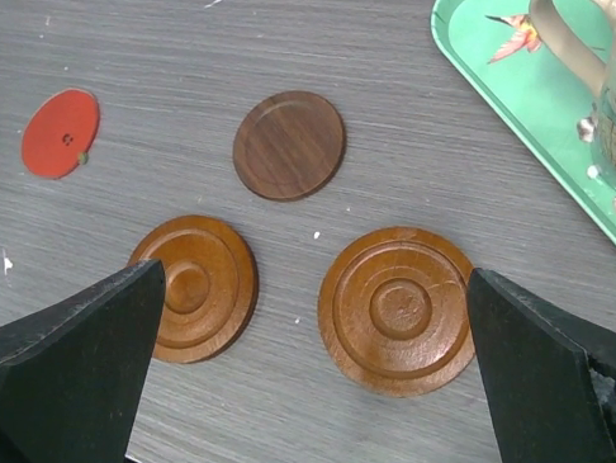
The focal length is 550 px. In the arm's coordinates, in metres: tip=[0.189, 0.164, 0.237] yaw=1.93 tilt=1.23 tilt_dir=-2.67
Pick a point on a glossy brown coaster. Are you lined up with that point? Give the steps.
Glossy brown coaster: pixel (289, 142)
Spot straight below the gripper: (420, 351)
Error right in the picture ≈ -0.090 m
Error up in the picture ≈ 0.156 m
Picture right, in the arm's axes = (cos(yaw), sin(yaw)) = (cos(1.93), sin(1.93)) = (-0.352, 0.936)
Picture up, in the arm's axes = (-sin(yaw), cos(yaw)) = (-0.936, -0.352)
Move = error right × picture right + error up × picture up = -0.090 × (-0.352, 0.936) + 0.156 × (-0.936, -0.352) = (-0.114, -0.139) m
Goal = tip + move = (0.189, 0.164) + (-0.114, -0.139) = (0.075, 0.025) m
Length of the move = √((-0.114)² + (-0.139)²) = 0.180 m
Lined up (within 0.02 m)? 0.180 ≥ 0.02, so no
